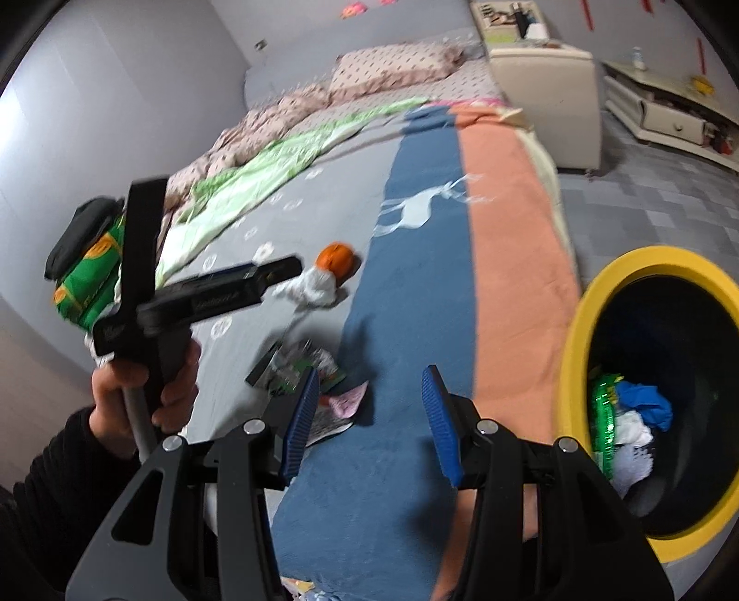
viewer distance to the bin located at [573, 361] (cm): 15.6
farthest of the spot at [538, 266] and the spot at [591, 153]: spot at [591, 153]
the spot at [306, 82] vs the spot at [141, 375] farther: spot at [306, 82]
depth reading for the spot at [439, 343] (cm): 23.0
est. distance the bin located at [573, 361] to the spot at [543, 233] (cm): 16.9
